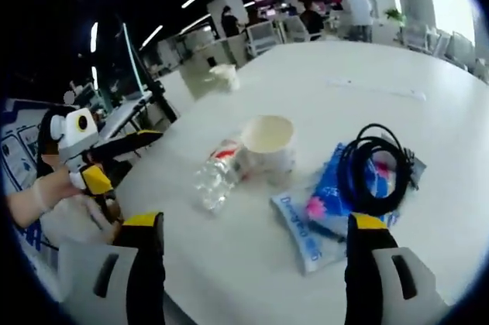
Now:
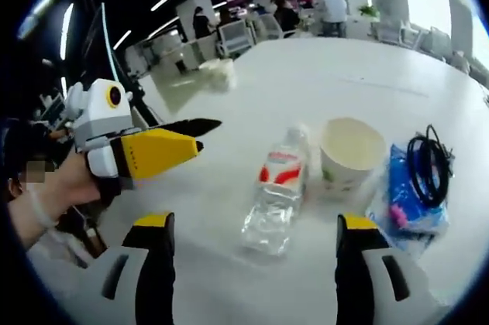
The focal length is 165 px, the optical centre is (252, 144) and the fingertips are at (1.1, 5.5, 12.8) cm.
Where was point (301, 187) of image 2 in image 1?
[234, 164]
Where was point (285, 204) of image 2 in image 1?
[217, 172]
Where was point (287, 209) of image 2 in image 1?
[219, 176]
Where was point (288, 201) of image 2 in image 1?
[222, 172]
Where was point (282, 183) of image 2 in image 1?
[219, 157]
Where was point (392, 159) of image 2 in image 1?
[333, 156]
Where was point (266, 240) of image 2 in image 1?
[207, 197]
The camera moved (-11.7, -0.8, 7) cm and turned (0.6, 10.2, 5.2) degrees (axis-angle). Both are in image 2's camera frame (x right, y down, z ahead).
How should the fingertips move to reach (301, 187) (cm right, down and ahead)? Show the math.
Match in image 1: (234, 164)
Lens distortion: small
Corrected for the turn = (234, 164) rotated by (-0.6, -10.2, -5.2) degrees = (205, 169)
Disparity in x = 205 − 301 = -96 px
Pixels from centre = 205 − 252 = -47 px
Depth = (focal length × move right − pixels from centre × move ahead) ÷ disparity = (165 × (-11.7) − (-47) × 7) ÷ (-96) = (-1930.5 − (-329)) ÷ (-96) = -1601.5 ÷ (-96) = 16.7 cm
Right of the camera ≈ 5.3 cm
Down from the camera ≈ 4.7 cm
From the fingertips = (right, down, depth) − fingertips = (5.3, 4.7, 16.7) − (1.1, 5.5, 12.8) = (4.2, -0.8, 3.9) cm
Would the fingertips close on that exact spot? no
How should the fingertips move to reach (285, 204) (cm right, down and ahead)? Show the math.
Match in image 1: (217, 172)
Lens distortion: small
Corrected for the turn = (217, 172) rotated by (-0.6, -10.2, -5.2) degrees = (188, 180)
Disparity in x = 188 − 285 = -97 px
Pixels from centre = 188 − 252 = -64 px
Depth = (focal length × move right − pixels from centre × move ahead) ÷ disparity = (165 × (-11.7) − (-64) × 7) ÷ (-97) = (-1930.5 − (-448)) ÷ (-97) = -1482.5 ÷ (-97) = 15.3 cm
Right of the camera ≈ 3.3 cm
Down from the camera ≈ 6.0 cm
From the fingertips = (right, down, depth) − fingertips = (3.3, 6.0, 15.3) − (1.1, 5.5, 12.8) = (2.2, 0.5, 2.5) cm
Would the fingertips close on that exact spot? no
